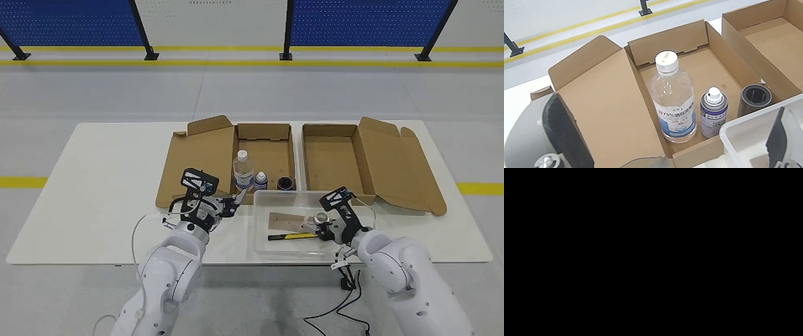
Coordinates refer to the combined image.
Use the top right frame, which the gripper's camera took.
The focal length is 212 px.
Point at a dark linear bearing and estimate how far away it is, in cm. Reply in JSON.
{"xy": [754, 100], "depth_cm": 38.0}
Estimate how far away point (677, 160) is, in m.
0.326
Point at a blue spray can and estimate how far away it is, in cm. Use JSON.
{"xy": [714, 114], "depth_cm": 33.5}
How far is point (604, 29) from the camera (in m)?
2.237
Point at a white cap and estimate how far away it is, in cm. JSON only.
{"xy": [667, 62], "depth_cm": 27.4}
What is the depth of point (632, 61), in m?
0.539
